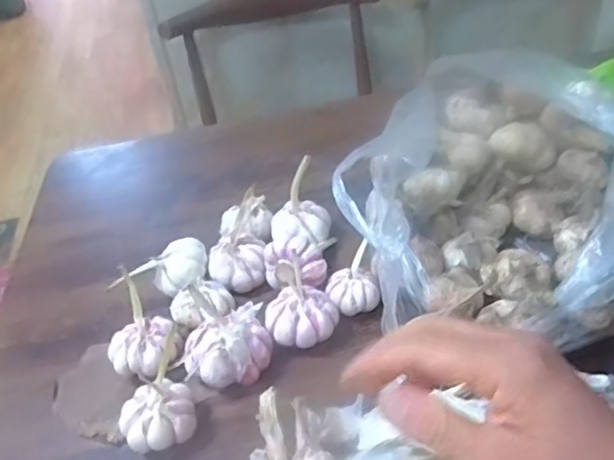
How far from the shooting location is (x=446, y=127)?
547 millimetres

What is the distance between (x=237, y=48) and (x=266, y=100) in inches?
5.35

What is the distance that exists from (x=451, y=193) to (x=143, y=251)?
311 mm

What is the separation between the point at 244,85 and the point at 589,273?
1110 millimetres

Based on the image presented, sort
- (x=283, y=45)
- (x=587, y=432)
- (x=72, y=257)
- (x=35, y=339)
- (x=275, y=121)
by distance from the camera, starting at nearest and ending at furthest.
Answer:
(x=587, y=432) → (x=35, y=339) → (x=72, y=257) → (x=275, y=121) → (x=283, y=45)

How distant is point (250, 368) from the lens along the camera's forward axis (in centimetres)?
45.6

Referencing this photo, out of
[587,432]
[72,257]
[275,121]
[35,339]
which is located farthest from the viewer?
[275,121]

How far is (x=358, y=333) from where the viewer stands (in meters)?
0.50

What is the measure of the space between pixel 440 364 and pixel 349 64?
1226mm

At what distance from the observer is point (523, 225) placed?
1.796ft

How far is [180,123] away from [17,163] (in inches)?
55.56

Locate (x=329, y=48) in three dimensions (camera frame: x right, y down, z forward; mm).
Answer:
(51, -413, 1387)

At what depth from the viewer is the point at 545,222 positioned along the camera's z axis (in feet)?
1.76

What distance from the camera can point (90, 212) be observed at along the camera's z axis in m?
0.71

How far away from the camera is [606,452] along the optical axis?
232 mm

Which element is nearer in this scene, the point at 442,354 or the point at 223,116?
the point at 442,354

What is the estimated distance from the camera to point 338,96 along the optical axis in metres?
1.44

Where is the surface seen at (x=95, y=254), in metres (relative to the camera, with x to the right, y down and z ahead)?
(-0.214, 0.025, 0.625)

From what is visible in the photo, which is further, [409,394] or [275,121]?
[275,121]

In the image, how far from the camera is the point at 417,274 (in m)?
0.48

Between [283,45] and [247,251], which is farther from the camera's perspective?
[283,45]

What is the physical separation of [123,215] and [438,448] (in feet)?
1.69

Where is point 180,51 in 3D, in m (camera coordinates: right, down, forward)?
(-0.260, -0.368, 1.269)
